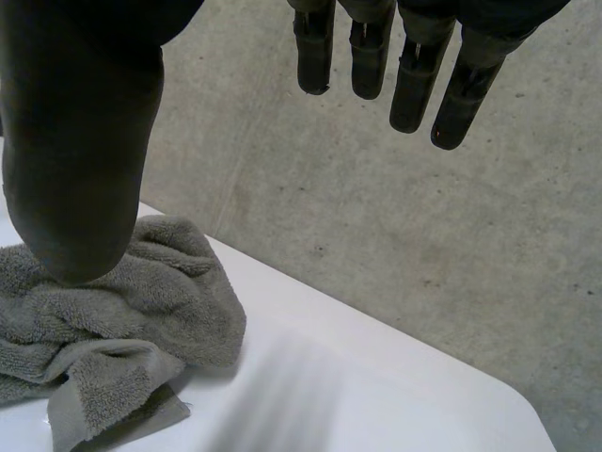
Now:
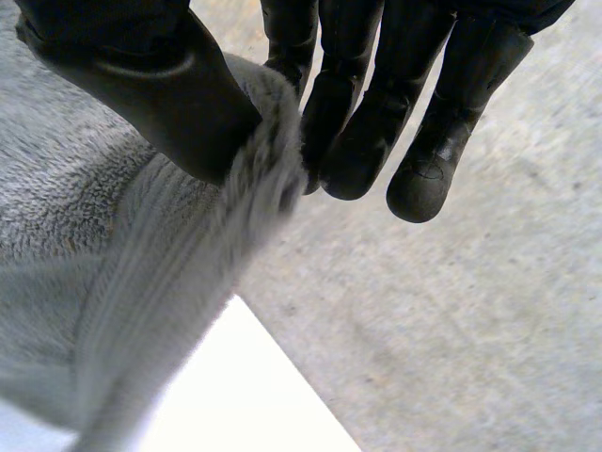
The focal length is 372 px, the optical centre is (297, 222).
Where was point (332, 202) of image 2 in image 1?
[314, 123]
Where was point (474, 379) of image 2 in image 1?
[530, 231]
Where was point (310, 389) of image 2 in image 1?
[373, 318]
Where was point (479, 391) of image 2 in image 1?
[538, 240]
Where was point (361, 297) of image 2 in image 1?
[384, 204]
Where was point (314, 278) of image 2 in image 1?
[329, 208]
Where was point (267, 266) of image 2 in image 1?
[277, 219]
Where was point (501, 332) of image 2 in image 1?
[538, 172]
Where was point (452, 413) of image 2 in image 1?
[522, 275]
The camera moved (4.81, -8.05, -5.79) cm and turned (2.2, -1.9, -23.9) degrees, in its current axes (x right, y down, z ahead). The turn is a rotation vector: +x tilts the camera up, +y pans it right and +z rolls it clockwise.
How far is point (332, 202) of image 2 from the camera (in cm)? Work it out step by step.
Match in image 1: (314, 123)
Lens distortion: small
Without the rotation = (314, 123) rotated by (-2.2, 1.9, 23.9) degrees = (361, 155)
Parallax in y = 155 − 202 = -47 px
Pixels from centre = 155 − 222 = -67 px
Depth = (focal length × move down − pixels from centre × move ahead) ÷ parallax = (372 × (-8.05) − (-67) × (-5.79)) ÷ (-47) = (-2994.6 − 387.93) ÷ (-47) = -3382.53 ÷ (-47) = 72.0 cm
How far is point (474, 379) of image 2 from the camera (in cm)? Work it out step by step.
Match in image 1: (530, 231)
Lens distortion: small
Without the rotation = (530, 231) rotated by (-2.2, 1.9, 23.9) degrees = (521, 344)
Parallax in x = 521 − 474 = 47 px
Pixels from centre = 521 − 297 = 224 px
Depth = (focal length × move right − pixels from centre × move ahead) ÷ parallax = (372 × 4.81 − 224 × (-5.79)) ÷ 47 = (1789.32 − (-1296.96)) ÷ 47 = 3086.28 ÷ 47 = 65.7 cm
